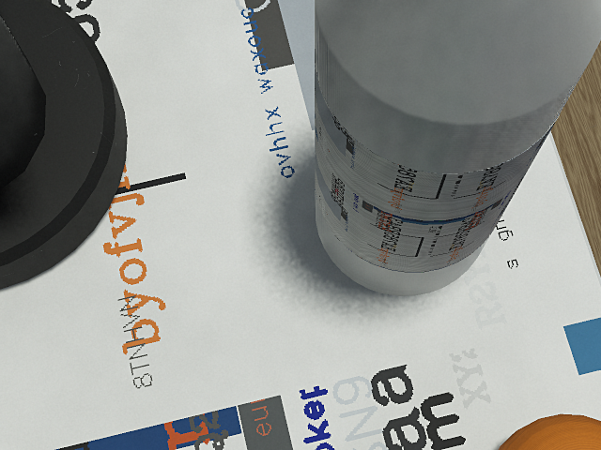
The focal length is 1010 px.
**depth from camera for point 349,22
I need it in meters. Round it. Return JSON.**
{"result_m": 0.25}

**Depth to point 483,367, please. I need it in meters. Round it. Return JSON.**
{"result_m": 0.42}

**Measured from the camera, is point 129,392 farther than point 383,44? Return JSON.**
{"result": true}

